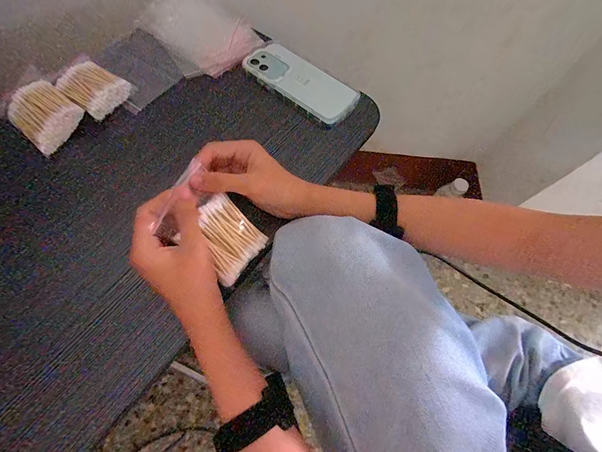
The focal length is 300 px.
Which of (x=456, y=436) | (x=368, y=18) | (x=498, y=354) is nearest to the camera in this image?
(x=456, y=436)

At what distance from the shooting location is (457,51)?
22.19 inches

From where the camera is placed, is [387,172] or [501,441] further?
[387,172]

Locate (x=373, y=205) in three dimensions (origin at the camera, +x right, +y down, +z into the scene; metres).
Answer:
(0.075, -0.021, 0.317)

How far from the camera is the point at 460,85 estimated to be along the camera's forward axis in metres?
0.634

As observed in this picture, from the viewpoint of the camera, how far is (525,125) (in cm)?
68.4

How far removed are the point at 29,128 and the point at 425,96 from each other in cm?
69.7

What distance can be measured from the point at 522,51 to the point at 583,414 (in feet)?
1.875

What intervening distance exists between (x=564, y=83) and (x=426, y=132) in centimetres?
26.3

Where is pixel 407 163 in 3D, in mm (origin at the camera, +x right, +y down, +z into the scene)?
(293, -172, 835)

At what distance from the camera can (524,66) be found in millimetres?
570

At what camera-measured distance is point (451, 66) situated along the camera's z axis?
0.595m

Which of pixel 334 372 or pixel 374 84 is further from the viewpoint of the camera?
pixel 374 84

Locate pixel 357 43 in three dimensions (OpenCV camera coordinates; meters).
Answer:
(0.112, -0.364, 0.605)

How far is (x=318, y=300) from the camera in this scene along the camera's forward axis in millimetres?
263

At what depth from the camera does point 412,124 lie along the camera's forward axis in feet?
2.451

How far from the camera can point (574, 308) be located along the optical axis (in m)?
0.333

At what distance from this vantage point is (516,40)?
0.525 metres

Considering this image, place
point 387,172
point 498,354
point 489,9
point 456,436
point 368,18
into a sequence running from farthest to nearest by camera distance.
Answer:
point 387,172 > point 368,18 > point 489,9 > point 498,354 > point 456,436

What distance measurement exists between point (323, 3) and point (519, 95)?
437mm

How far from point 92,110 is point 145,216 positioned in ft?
0.675

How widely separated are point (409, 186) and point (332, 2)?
1.681ft

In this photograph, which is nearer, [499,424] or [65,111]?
[499,424]
